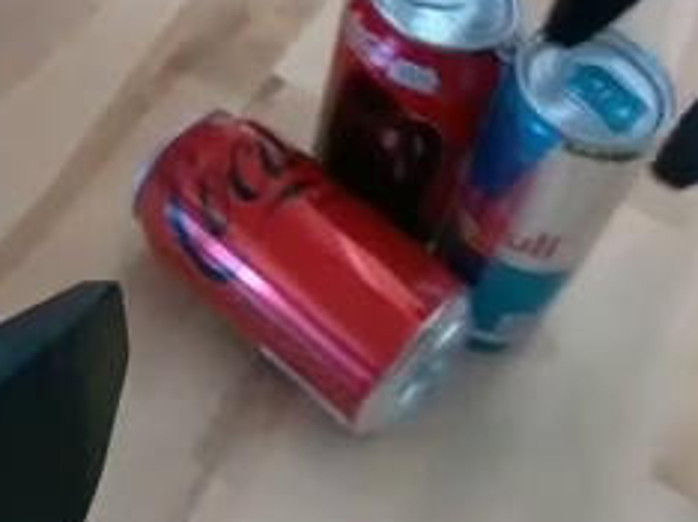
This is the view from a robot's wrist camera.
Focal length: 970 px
Ignore everything else; how wide is the toppled red can? Reply in plain English.
A grasp on the toppled red can requires a jaw opening of about 6.2 cm.
From where this photo was taken, how far away is the toppled red can? Reply in plain English.
Measured from the camera, the toppled red can is 32.4 cm away.
